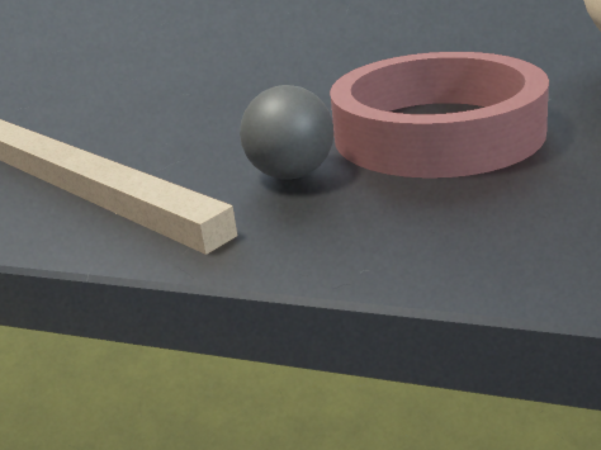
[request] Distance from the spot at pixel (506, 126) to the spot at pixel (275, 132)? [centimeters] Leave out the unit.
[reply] 9.2
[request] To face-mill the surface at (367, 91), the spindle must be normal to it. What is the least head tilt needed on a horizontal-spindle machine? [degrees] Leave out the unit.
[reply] 0
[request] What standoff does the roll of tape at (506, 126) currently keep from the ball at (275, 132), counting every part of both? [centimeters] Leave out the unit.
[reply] 0.7
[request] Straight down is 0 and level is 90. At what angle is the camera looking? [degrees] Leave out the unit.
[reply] 61
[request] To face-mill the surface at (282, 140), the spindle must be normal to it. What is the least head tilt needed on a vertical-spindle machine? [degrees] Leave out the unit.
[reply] 77
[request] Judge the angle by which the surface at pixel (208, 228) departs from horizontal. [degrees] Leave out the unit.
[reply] 89
